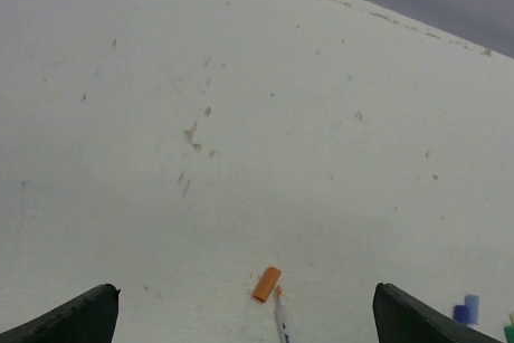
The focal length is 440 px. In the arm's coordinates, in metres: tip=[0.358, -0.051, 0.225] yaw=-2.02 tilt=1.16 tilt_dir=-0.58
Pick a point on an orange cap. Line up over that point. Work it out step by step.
Orange cap: at (262, 293)
Spot straight below the gripper: (178, 325)
Gap right in the image ≈ 0.067 m
Gap up in the image ≈ 0.028 m
Image right, in the arm's axes = (cos(yaw), sin(yaw)) = (cos(-2.02), sin(-2.02)) = (-0.434, -0.901)
Image up, in the arm's axes = (-sin(yaw), cos(yaw)) = (0.901, -0.434)
Move = gap right × image right + gap up × image up = 0.067 × (-0.434, -0.901) + 0.028 × (0.901, -0.434) = (-0.004, -0.073) m
Target = tip + move = (0.358, -0.051) + (-0.004, -0.073) = (0.354, -0.124) m
Distance to move = √((-0.004)² + (-0.073)²) = 0.073 m
Already lined up (within 0.02 m)? 0.073 ≥ 0.02, so no
